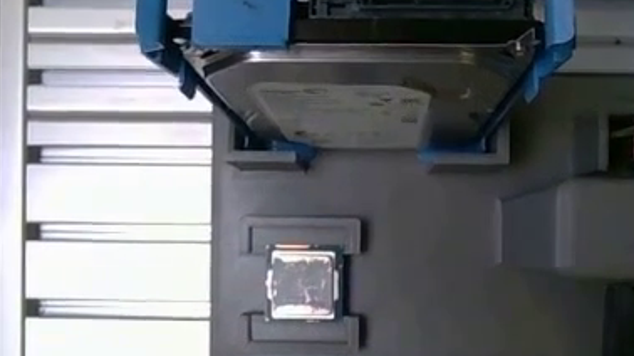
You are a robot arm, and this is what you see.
Depth reading at the square silver processor at (302, 281)? Use inches.
12 inches
0.9 inches: is the square silver processor at (302, 281) wider than that? Yes or no?
Yes
